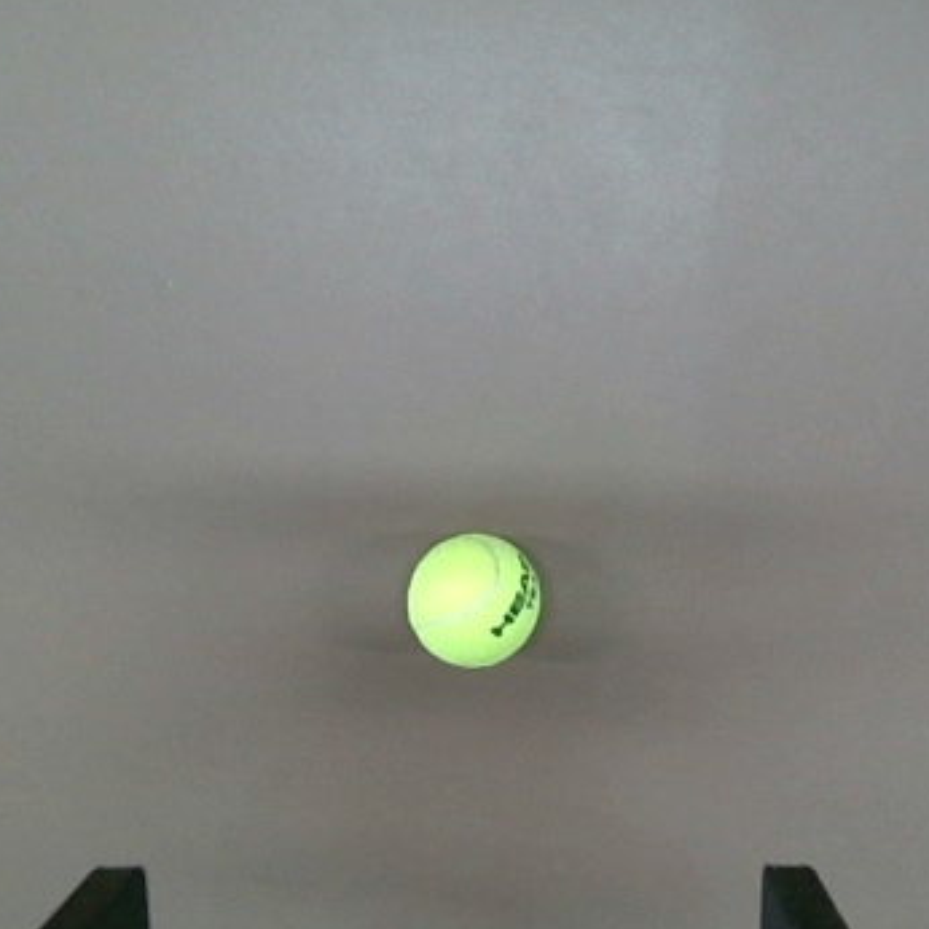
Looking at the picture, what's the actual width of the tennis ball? 2.4 inches
